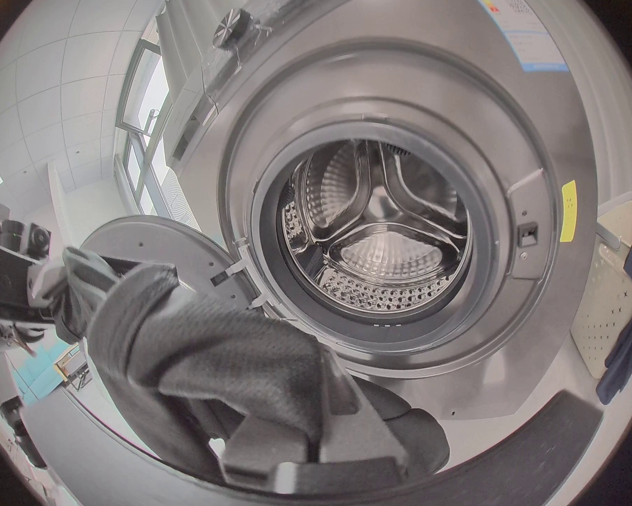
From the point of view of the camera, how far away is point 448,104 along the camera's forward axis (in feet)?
0.33

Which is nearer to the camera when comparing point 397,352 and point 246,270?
point 397,352

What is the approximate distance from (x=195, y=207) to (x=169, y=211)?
2.46 m

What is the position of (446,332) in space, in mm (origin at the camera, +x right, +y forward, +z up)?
(164, 190, -100)

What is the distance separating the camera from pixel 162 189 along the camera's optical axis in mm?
1858

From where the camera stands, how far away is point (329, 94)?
13.7 centimetres

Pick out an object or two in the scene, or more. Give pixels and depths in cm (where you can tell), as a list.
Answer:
- drum [385, 244]: 48.5 cm
- cloth [203, 350]

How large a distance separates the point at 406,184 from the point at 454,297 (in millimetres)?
276

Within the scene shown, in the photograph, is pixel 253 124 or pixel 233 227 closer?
pixel 253 124

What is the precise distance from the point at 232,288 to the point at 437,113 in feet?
1.13

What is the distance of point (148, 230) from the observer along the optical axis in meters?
0.22

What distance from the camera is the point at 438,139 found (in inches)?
4.53

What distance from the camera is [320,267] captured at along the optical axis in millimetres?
549

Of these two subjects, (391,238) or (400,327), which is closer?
(400,327)

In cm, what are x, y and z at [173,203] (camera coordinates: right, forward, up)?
(-178.9, 186.8, 62.2)

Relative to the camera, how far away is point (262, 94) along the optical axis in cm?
15.5

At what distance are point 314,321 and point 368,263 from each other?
0.937ft

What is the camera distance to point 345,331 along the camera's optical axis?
30.0cm
